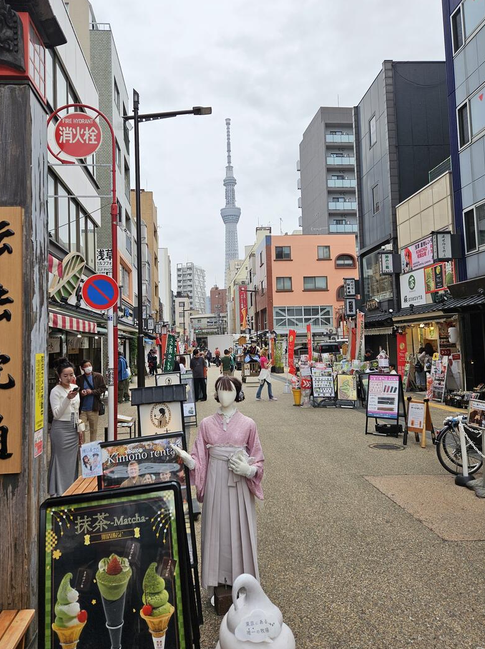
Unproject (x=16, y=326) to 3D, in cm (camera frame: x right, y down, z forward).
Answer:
(-159, 2, 338)

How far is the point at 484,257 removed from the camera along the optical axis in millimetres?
16558

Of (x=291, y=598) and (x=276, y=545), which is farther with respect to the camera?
(x=276, y=545)

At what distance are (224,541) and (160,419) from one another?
3.78 metres

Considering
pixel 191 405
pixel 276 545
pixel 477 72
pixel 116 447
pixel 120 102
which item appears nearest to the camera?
pixel 116 447

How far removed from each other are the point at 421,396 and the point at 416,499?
12296mm

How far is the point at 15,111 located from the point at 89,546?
3024 mm

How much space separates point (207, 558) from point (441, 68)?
29.5 meters

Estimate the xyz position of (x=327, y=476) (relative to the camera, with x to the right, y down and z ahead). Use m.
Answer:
(1.40, 2.50, 8.08)

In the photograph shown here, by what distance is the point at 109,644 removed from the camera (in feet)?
8.21

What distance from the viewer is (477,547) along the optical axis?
16.9 ft

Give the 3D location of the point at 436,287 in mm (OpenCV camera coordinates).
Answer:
(7878, -1498, 19805)

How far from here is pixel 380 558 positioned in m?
4.91

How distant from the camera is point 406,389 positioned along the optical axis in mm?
19922

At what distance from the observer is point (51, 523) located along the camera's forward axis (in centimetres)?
257

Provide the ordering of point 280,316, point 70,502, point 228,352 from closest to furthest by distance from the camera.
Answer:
point 70,502 < point 228,352 < point 280,316

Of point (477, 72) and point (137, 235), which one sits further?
point (477, 72)

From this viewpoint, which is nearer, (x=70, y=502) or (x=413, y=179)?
(x=70, y=502)

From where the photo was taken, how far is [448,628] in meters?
3.72

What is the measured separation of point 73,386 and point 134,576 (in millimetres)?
4655

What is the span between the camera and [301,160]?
68358mm

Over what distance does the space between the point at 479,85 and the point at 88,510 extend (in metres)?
19.2

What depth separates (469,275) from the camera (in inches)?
690
